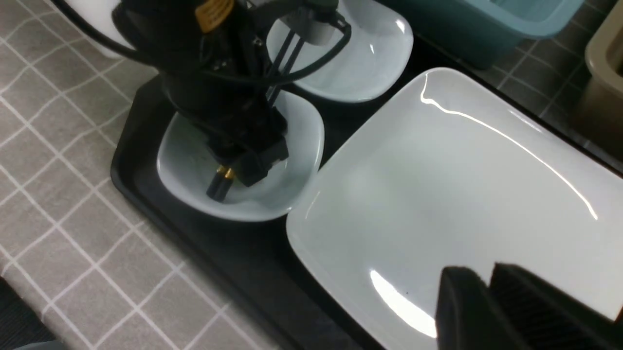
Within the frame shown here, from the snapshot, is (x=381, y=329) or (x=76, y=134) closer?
(x=381, y=329)

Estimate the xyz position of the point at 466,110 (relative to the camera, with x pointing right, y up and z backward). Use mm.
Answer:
(132, 66, -401)

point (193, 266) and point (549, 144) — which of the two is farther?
point (549, 144)

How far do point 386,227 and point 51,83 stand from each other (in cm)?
32.7

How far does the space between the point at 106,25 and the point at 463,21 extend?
29.2 cm

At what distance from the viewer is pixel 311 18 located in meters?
0.282

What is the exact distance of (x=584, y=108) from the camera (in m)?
0.387

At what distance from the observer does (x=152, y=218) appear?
0.347 metres

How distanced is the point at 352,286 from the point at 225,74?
0.180 meters

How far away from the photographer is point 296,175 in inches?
14.22

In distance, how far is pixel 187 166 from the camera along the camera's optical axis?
14.27 inches

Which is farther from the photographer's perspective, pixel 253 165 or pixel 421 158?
pixel 421 158

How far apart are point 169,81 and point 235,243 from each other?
14.1 cm

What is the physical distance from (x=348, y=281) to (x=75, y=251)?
0.211 metres

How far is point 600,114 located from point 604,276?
135mm

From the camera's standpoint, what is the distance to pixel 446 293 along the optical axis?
97 millimetres

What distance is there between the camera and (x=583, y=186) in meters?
0.374

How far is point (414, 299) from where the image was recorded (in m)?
0.336

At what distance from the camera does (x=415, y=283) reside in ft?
1.119

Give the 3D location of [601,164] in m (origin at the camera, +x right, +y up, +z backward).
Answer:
(0.245, 0.017, -0.386)

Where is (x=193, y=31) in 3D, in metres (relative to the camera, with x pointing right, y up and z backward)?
(-0.067, 0.080, -0.234)
